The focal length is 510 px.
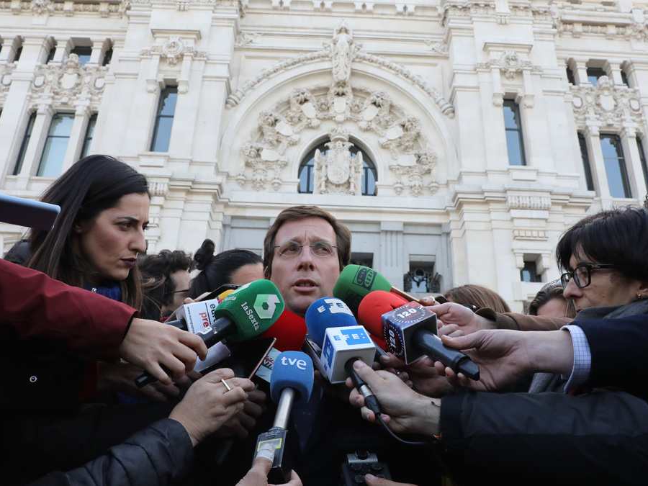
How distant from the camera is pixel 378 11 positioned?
14.9m

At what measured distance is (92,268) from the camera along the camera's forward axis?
2.82 metres

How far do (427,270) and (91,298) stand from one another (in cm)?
1163

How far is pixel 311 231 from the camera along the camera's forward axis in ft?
10.0

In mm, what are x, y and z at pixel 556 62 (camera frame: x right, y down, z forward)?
(6546, -5095, 14293)

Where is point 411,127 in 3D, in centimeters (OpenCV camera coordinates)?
(239, -315, 1390)

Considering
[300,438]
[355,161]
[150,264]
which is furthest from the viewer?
[355,161]

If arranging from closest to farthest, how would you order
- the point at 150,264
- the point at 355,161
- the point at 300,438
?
the point at 300,438, the point at 150,264, the point at 355,161

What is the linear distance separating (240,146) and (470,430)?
12692 millimetres

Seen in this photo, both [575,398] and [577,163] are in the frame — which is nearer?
[575,398]

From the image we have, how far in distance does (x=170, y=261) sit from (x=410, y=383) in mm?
3806

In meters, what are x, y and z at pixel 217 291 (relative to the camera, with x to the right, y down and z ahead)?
(-0.55, 0.25, 2.62)

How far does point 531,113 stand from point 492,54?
1960 mm

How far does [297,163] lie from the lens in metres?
13.7

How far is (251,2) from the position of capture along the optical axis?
1507 cm

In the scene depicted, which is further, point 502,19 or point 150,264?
point 502,19

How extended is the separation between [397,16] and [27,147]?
11126 millimetres

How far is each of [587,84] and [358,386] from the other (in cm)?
1598

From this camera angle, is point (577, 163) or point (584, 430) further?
point (577, 163)

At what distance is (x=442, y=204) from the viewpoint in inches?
510

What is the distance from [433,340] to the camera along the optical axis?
6.27 feet

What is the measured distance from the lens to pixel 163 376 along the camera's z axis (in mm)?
1747

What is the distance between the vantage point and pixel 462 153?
12.9 m
